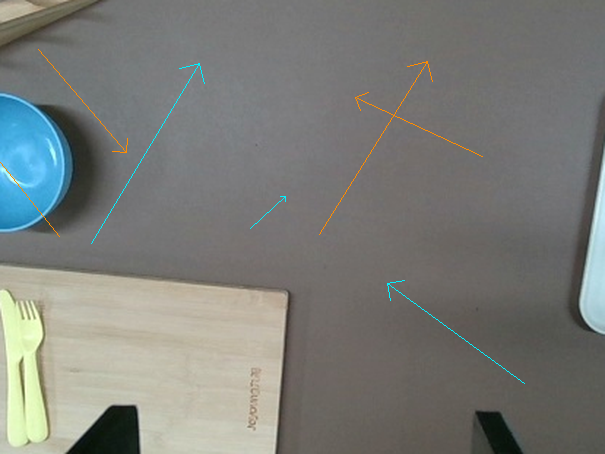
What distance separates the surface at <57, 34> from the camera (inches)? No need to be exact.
24 in from the camera.
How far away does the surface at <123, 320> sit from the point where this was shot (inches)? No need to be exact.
It's roughly 24 in from the lens.
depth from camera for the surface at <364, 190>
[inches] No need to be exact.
Its depth is about 23 in.
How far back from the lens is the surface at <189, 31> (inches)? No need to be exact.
Estimated at 23 in.
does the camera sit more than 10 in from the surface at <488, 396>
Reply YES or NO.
YES.
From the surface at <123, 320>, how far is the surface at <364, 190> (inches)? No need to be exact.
I get 11 in.
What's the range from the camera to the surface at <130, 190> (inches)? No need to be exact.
Roughly 24 in.
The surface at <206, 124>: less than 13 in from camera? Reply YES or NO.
NO.
